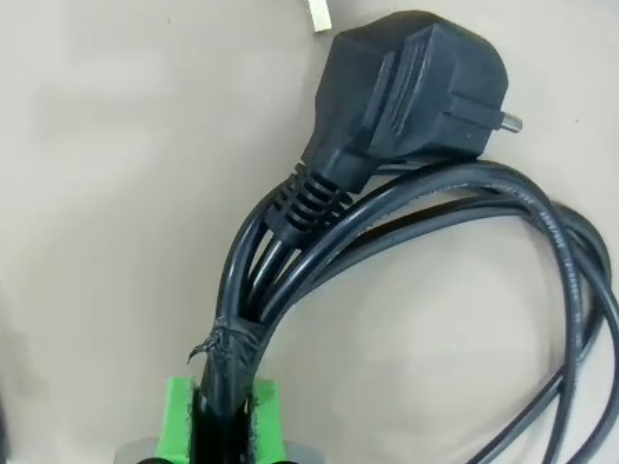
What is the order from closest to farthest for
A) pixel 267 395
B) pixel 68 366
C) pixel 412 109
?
pixel 412 109 → pixel 267 395 → pixel 68 366

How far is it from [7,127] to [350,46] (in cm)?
9.7

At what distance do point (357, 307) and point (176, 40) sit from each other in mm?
96

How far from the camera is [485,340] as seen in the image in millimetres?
169

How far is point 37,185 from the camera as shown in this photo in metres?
0.131

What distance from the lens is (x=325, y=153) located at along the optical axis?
0.353 feet

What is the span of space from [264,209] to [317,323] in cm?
5.3

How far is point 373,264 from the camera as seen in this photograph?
15.4 cm

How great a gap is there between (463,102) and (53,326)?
13.5cm

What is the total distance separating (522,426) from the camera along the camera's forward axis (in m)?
0.177

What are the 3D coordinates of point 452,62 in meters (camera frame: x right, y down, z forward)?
(0.031, -0.037, 0.102)

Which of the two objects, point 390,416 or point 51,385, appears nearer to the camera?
point 51,385

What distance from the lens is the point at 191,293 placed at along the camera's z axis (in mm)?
148

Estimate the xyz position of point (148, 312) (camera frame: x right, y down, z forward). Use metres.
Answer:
(-0.049, 0.025, 0.147)

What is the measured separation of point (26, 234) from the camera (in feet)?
0.440

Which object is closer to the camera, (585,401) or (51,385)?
(51,385)

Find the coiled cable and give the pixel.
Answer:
[402,89]

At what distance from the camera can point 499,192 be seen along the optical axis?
0.486 ft
